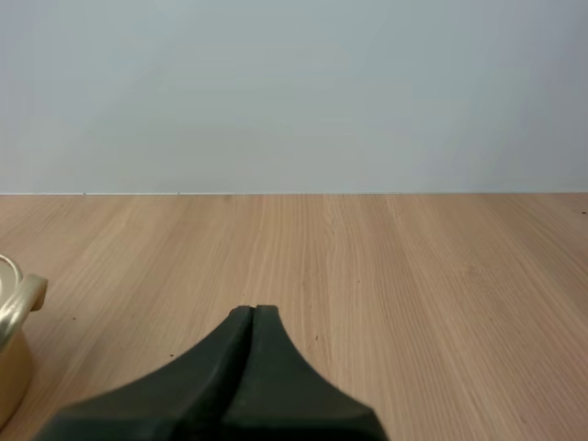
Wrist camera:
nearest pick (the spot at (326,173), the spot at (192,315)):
spot at (192,315)
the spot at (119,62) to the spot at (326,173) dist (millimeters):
278
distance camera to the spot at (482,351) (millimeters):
268
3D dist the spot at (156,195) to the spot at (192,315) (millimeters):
250
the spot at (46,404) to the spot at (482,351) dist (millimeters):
314
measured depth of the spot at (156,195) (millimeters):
498
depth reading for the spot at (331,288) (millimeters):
330
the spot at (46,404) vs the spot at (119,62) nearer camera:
spot at (46,404)
